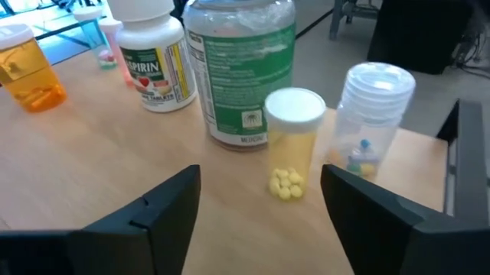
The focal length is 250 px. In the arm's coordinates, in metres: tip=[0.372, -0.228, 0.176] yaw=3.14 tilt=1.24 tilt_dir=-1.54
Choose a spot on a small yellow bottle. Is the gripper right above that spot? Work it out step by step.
Small yellow bottle: pixel (292, 143)
Where the gripper would land: (268, 225)
Gap right in the image ≈ 0.013 m
Gap up in the image ≈ 0.016 m
Image right, in the arm's axes = (cos(yaw), sin(yaw)) = (cos(3.14), sin(3.14)) = (-1.000, 0.002)
Image up, in the arm's axes = (-sin(yaw), cos(yaw)) = (-0.002, -1.000)
Move = gap right × image right + gap up × image up = 0.013 × (-1.000, 0.002) + 0.016 × (-0.002, -1.000) = (-0.013, -0.016) m
New position = tip + move = (0.372, -0.228) + (-0.013, -0.016) = (0.359, -0.244) m
Length of the move = √((-0.013)² + (-0.016)²) = 0.021 m
Lined up (within 0.02 m)? 0.021 ≥ 0.02, so no
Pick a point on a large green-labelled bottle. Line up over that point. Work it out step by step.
Large green-labelled bottle: pixel (241, 69)
Where the gripper would land: (268, 225)
Gap right in the image ≈ -0.009 m
Gap up in the image ≈ 0.048 m
Image right, in the arm's axes = (cos(yaw), sin(yaw)) = (cos(3.14), sin(3.14)) = (-1.000, 0.002)
Image up, in the arm's axes = (-sin(yaw), cos(yaw)) = (-0.002, -1.000)
Move = gap right × image right + gap up × image up = -0.009 × (-1.000, 0.002) + 0.048 × (-0.002, -1.000) = (0.009, -0.048) m
New position = tip + move = (0.372, -0.228) + (0.009, -0.048) = (0.381, -0.276) m
Length of the move = √(0.009² + (-0.048)²) = 0.049 m
Lined up before the move (within 0.02 m)? 0.049 ≥ 0.02, so no
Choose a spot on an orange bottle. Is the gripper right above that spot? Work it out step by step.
Orange bottle: pixel (30, 76)
Where the gripper would land: (268, 225)
Gap right in the image ≈ -0.194 m
Gap up in the image ≈ 0.121 m
Image right, in the arm's axes = (cos(yaw), sin(yaw)) = (cos(3.14), sin(3.14)) = (-1.000, 0.002)
Image up, in the arm's axes = (-sin(yaw), cos(yaw)) = (-0.002, -1.000)
Move = gap right × image right + gap up × image up = -0.194 × (-1.000, 0.002) + 0.121 × (-0.002, -1.000) = (0.194, -0.121) m
New position = tip + move = (0.372, -0.228) + (0.194, -0.121) = (0.566, -0.349) m
Length of the move = √(0.194² + (-0.121)²) = 0.229 m
Lined up (within 0.02 m)? 0.229 ≥ 0.02, so no
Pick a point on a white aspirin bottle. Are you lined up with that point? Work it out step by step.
White aspirin bottle: pixel (155, 64)
Where the gripper would land: (268, 225)
Gap right in the image ≈ -0.075 m
Gap up in the image ≈ 0.102 m
Image right, in the arm's axes = (cos(yaw), sin(yaw)) = (cos(3.14), sin(3.14)) = (-1.000, 0.002)
Image up, in the arm's axes = (-sin(yaw), cos(yaw)) = (-0.002, -1.000)
Move = gap right × image right + gap up × image up = -0.075 × (-1.000, 0.002) + 0.102 × (-0.002, -1.000) = (0.075, -0.102) m
New position = tip + move = (0.372, -0.228) + (0.075, -0.102) = (0.447, -0.330) m
Length of the move = √(0.075² + (-0.102)²) = 0.127 m
Lined up (within 0.02 m)? 0.127 ≥ 0.02, so no
